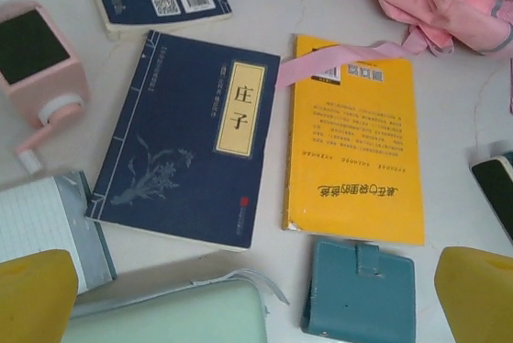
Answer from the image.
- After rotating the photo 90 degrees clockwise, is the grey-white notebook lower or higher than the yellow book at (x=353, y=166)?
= higher
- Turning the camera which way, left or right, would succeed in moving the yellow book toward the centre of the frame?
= right
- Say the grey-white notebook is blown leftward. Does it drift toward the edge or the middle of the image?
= the edge
